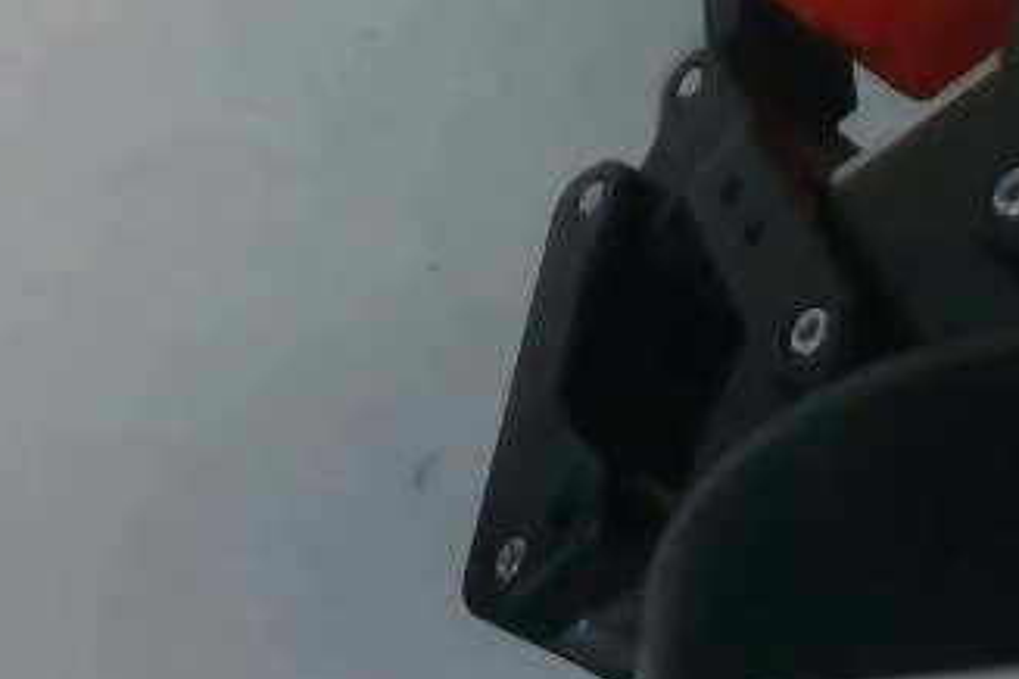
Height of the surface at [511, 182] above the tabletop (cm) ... 0.0
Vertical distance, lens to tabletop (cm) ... 39.3
